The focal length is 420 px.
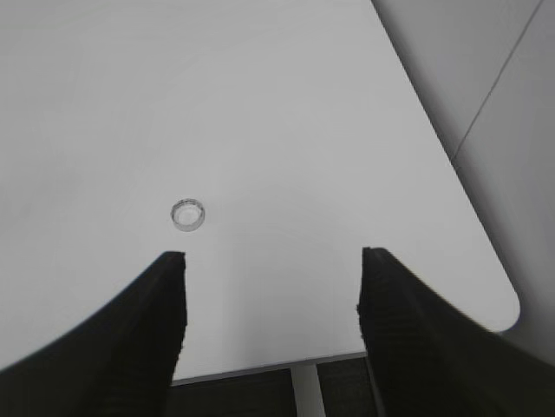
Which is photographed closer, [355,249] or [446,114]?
[355,249]

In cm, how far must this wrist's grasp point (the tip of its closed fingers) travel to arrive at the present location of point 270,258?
26.5

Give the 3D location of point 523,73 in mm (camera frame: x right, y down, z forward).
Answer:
(227, -111, 400)

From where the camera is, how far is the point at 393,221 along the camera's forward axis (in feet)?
1.36

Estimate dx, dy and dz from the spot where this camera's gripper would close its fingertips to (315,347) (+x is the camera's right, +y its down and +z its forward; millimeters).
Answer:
(30, 98, 220)

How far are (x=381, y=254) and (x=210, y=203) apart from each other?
316 mm

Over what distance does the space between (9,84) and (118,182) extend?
0.20 meters

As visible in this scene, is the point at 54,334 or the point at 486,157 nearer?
the point at 54,334

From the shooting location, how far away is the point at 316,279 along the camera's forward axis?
14.76 inches

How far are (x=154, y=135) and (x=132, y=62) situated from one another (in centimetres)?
12.8

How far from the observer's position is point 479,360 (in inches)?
2.72

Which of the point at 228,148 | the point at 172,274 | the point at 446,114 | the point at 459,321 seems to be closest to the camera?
the point at 459,321

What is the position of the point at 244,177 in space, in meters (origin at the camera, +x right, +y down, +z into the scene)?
(-0.036, -0.015, 0.436)

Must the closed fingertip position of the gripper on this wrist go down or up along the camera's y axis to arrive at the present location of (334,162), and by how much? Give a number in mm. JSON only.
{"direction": "up", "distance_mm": 57}

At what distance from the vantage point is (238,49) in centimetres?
56.0

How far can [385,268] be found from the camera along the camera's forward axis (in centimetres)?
10.3

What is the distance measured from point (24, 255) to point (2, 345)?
0.08 meters

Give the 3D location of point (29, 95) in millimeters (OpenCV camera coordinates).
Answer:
(-282, -109, 485)

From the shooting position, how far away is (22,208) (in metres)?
0.40

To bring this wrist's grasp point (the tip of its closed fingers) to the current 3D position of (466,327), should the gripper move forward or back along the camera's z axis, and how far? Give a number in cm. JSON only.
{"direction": "back", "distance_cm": 4.1}

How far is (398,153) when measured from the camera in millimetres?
467

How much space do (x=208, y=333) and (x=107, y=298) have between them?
89 millimetres

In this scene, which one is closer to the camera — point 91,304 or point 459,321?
point 459,321

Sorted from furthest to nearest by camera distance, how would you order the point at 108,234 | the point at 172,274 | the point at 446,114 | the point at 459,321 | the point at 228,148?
the point at 446,114 → the point at 228,148 → the point at 108,234 → the point at 172,274 → the point at 459,321

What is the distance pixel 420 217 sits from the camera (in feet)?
1.37

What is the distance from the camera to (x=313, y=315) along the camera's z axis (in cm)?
35.5

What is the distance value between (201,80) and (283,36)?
5.50 inches
